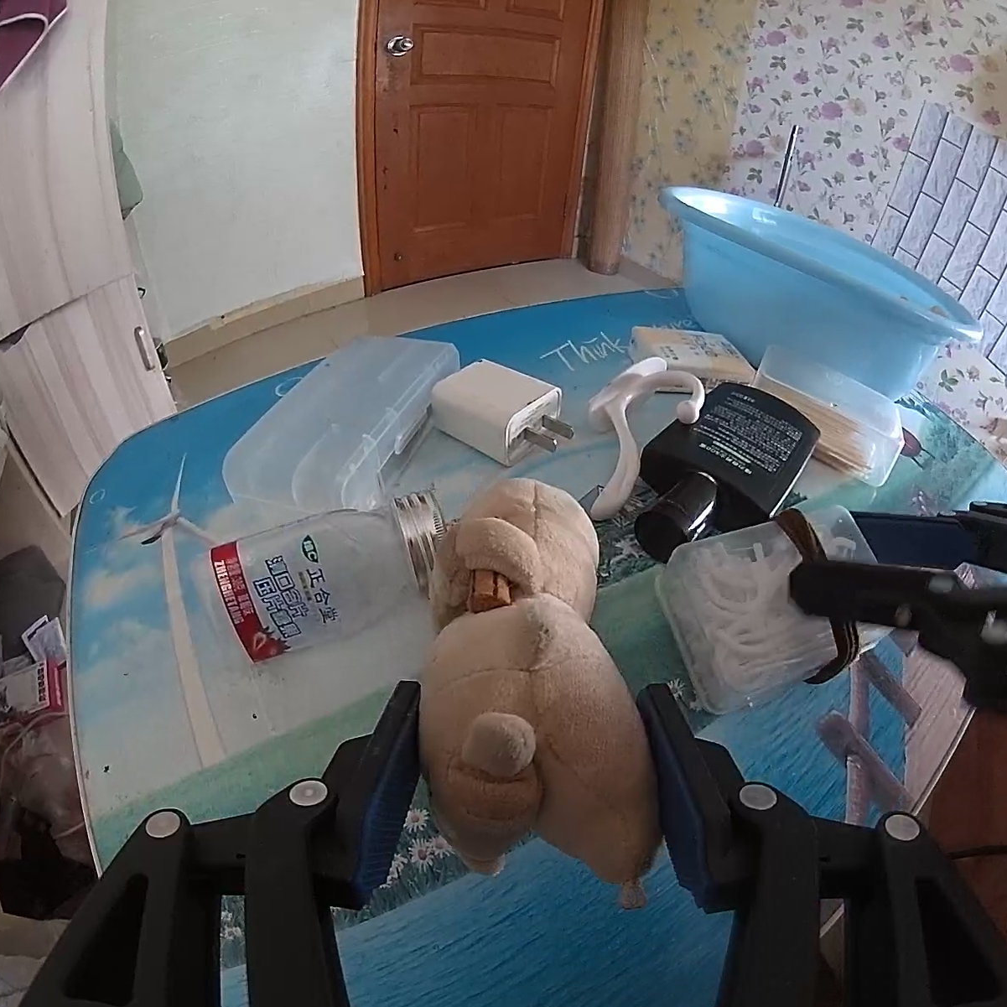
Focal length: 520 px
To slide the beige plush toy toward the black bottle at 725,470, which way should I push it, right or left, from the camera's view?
right

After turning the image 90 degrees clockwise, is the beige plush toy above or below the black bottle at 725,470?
above

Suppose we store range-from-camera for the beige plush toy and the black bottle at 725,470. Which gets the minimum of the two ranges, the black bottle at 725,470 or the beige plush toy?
the beige plush toy

